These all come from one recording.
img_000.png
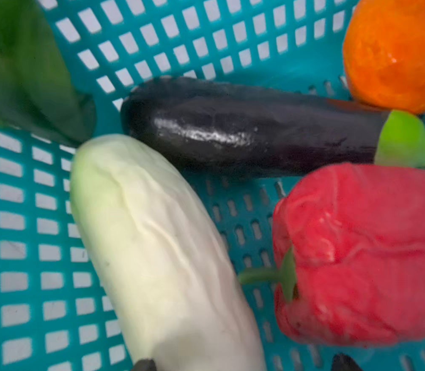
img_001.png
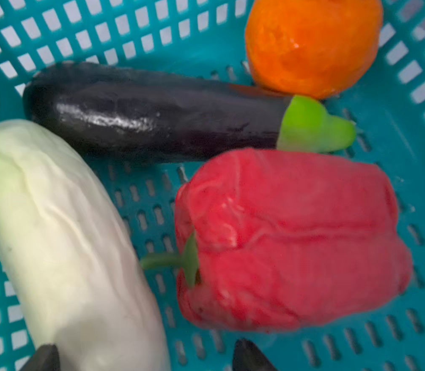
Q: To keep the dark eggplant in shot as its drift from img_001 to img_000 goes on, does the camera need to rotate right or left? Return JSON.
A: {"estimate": "right"}
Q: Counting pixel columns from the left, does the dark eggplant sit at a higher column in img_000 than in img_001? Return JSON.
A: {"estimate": "yes"}
